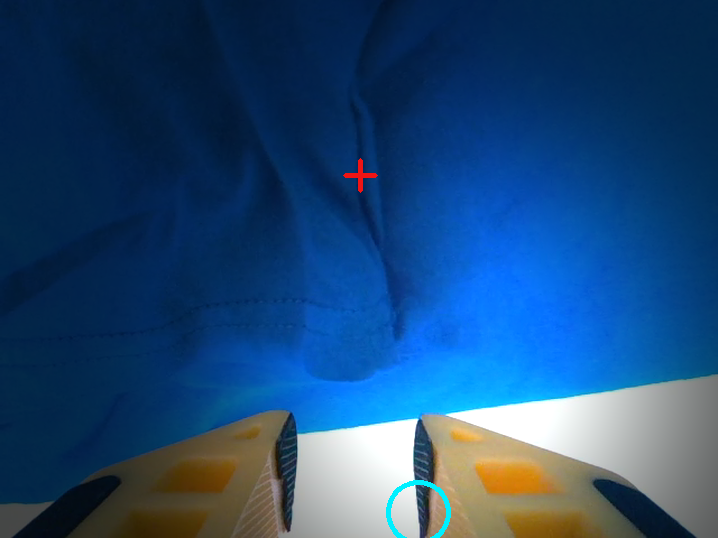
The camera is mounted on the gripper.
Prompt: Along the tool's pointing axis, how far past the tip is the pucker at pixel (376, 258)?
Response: The pucker at pixel (376, 258) is 1.0 inches ahead.

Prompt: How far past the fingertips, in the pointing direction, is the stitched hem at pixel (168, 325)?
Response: 1.0 inches along the approach axis.

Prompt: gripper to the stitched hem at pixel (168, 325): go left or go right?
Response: Left, I think.

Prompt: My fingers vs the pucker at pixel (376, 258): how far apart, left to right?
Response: Estimate: 0.2 inches right.

